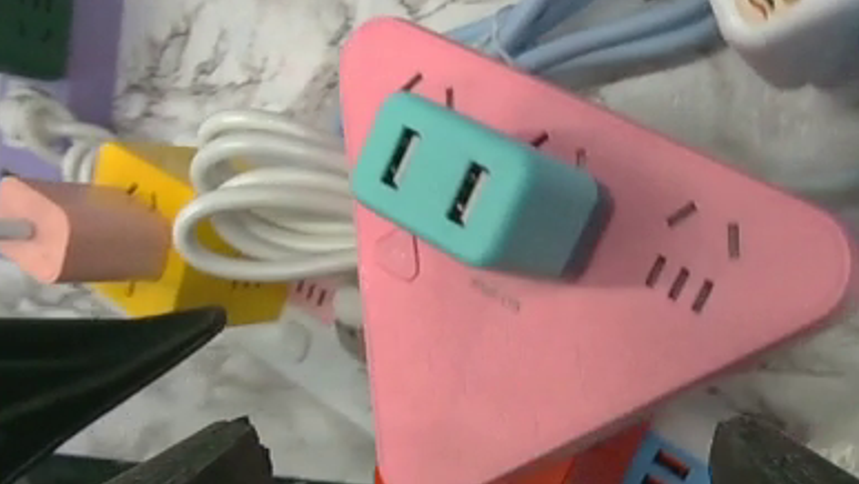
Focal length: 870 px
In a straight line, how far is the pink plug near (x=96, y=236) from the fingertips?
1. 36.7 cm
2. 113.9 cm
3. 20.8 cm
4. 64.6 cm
3.
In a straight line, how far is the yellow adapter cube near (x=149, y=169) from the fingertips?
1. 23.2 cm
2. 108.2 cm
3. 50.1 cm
1.
